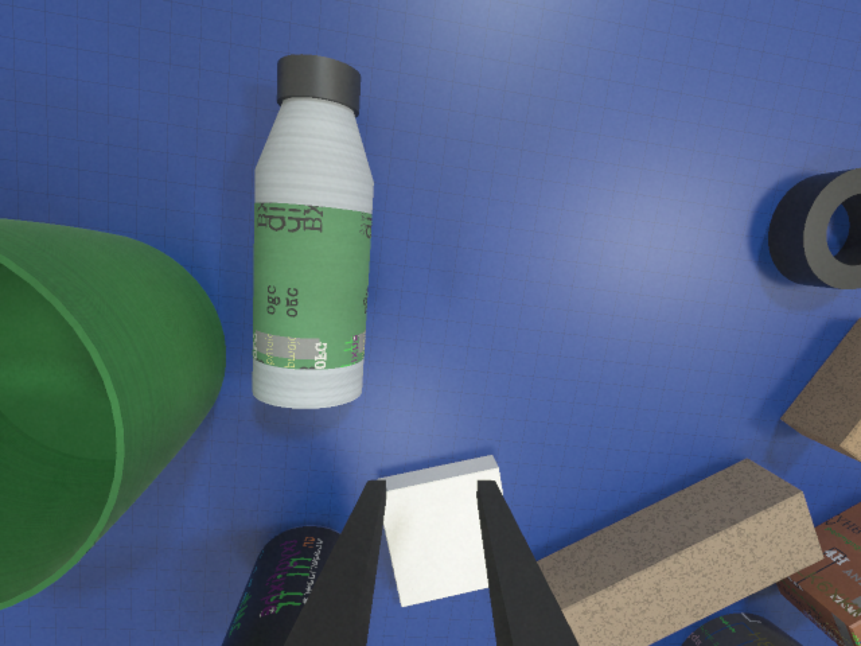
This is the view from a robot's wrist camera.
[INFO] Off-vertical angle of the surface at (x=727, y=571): 90°
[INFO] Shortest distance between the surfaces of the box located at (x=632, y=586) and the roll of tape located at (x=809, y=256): 9.4 cm
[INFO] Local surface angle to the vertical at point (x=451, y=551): 90°
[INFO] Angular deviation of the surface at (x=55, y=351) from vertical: 90°
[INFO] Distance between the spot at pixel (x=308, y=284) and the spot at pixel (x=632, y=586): 19.7 cm
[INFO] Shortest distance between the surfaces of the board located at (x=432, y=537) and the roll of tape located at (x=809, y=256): 16.8 cm
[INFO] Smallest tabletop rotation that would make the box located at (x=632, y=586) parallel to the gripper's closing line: 25°
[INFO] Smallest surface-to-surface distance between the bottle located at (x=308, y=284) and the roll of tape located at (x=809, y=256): 19.0 cm
